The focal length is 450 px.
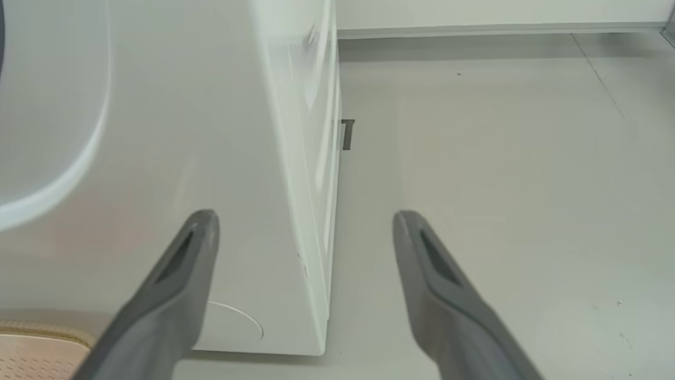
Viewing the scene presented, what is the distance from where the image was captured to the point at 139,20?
0.688 feet

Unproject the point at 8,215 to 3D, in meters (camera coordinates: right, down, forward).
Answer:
(-0.252, 0.019, 0.316)

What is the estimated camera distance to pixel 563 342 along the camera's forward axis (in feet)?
1.62

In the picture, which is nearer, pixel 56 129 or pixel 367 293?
pixel 56 129

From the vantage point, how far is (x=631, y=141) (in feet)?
2.38

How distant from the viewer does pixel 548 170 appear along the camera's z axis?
690 mm

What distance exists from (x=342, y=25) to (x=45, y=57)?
2.203 feet

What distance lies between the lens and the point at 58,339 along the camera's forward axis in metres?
0.36

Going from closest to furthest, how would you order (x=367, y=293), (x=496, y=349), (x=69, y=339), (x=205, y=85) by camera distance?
(x=496, y=349) < (x=205, y=85) < (x=69, y=339) < (x=367, y=293)

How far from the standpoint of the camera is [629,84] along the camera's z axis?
2.744 ft

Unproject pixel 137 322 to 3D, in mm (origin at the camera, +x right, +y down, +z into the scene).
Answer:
(-34, 23, 72)

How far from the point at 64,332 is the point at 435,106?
0.67 meters

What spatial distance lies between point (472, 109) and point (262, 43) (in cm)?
64.8

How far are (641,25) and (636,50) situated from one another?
0.317ft

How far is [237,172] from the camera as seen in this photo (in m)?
0.28

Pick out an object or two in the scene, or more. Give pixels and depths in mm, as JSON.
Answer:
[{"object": "washing machine", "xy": [215, 85], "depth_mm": 235}]

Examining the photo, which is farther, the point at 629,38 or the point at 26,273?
the point at 629,38

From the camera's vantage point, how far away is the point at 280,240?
324mm
